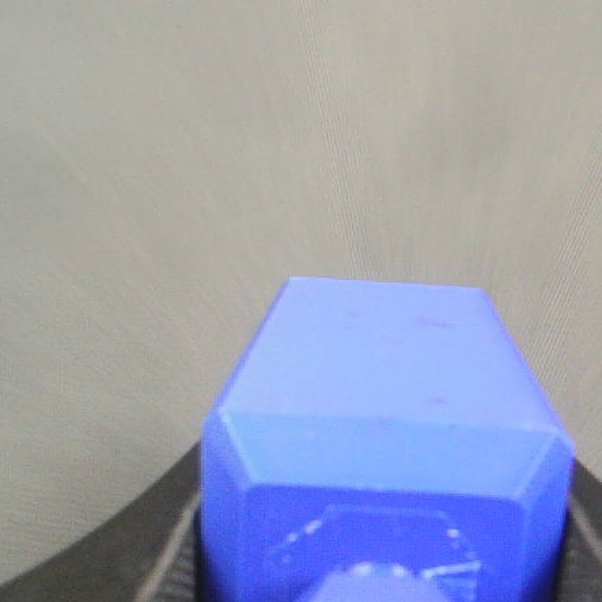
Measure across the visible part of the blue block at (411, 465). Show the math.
True size ≈ 4.8 cm
Opposite edges: (201, 465), (571, 465)
Size in the image = 571 - 201 = 370 px
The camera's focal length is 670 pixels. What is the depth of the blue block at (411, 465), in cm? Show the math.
Depth = focal length · true size / size in the image = 670 · 4.8 / 370 = 8.7 cm
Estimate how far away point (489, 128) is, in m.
0.312
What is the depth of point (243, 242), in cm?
29.6
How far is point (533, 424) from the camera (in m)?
0.087
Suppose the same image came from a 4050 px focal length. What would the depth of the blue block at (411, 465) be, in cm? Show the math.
Depth = focal length · true size / size in the image = 4050 · 4.8 / 370 = 52.5 cm
